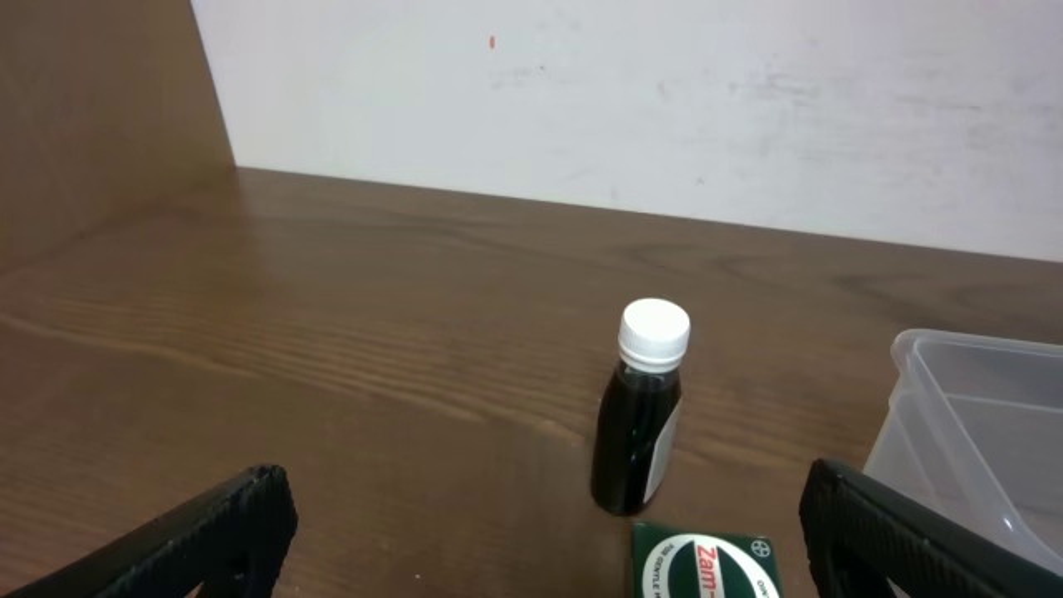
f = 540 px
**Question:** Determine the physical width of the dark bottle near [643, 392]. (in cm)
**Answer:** Maybe 3 centimetres.

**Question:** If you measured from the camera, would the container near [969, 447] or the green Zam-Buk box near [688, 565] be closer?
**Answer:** The container is nearer the lens.

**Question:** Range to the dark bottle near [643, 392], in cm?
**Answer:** It's about 24 centimetres away.

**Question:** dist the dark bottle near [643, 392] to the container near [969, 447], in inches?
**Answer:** About 5 inches apart.

